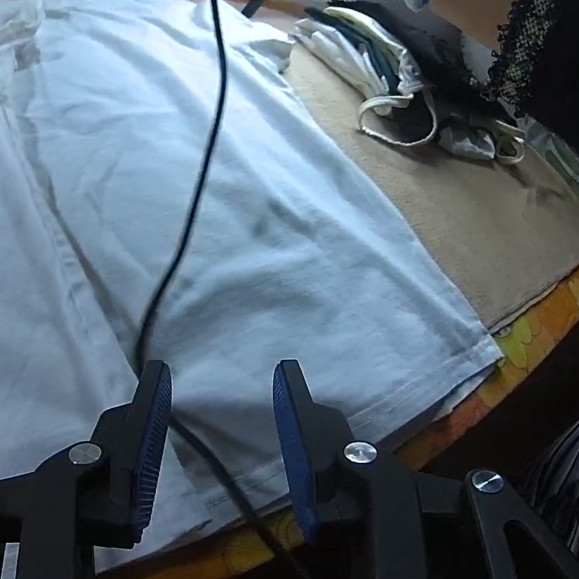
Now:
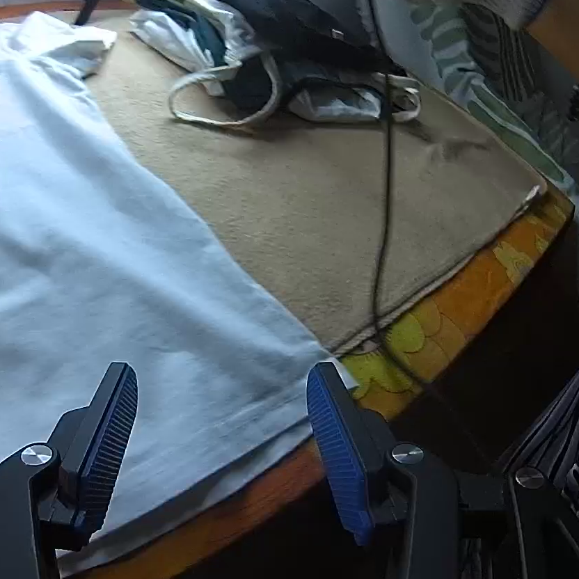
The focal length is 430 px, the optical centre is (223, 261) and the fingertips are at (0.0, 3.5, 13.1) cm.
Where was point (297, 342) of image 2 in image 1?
[471, 320]
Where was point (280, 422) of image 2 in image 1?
[465, 372]
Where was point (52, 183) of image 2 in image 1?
[290, 165]
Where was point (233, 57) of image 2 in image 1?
[406, 88]
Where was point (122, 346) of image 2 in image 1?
[379, 303]
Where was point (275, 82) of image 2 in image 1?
[434, 116]
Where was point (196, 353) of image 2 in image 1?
[421, 316]
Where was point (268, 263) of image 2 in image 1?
[444, 262]
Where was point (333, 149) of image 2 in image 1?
[466, 179]
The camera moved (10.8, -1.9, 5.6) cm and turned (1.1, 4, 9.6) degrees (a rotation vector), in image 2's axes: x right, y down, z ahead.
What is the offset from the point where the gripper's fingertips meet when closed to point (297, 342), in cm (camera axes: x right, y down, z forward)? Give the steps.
Match in image 1: (471, 320)
Lens distortion: too large to triangulate
Estimated depth ~ 18.3 cm
Right of the camera = (x - centre x) * depth / focal length = (297 - 223) * 18.3 / 430 = 3.1 cm
Down from the camera = (y - centre y) * depth / focal length = (342 - 261) * 18.3 / 430 = 3.4 cm
Offset = (right, down, depth) - fingertips = (3.1, 3.4, 18.3) - (0.0, 3.5, 13.1) = (3.1, -0.1, 5.2) cm
If I closed now, would that point be between the fingertips? no
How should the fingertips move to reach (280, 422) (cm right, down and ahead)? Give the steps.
Match in image 1: (465, 372)
Lens distortion: too large to triangulate
Estimated depth ~ 15.7 cm
Right of the camera ~ 2.2 cm
Down from the camera ~ 6.2 cm
Offset = (right, down, depth) - fingertips = (2.2, 6.2, 15.7) - (0.0, 3.5, 13.1) = (2.2, 2.7, 2.6) cm
If I closed now, would that point be between the fingertips? no
